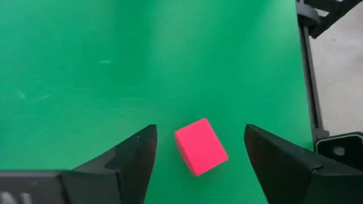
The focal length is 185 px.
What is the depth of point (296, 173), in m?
0.064
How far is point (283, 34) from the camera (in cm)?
24.7
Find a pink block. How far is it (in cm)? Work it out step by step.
Position in the image: (201, 147)
Endpoints: (188, 126), (211, 168)
Apparent span = √((211 - 188)² + (168 - 126)²) = 48 px
Actual span ≈ 3.8 cm
Depth = focal length · actual span / apparent span = 185 · 3.8 / 48 = 14.6 cm
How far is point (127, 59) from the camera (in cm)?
19.7
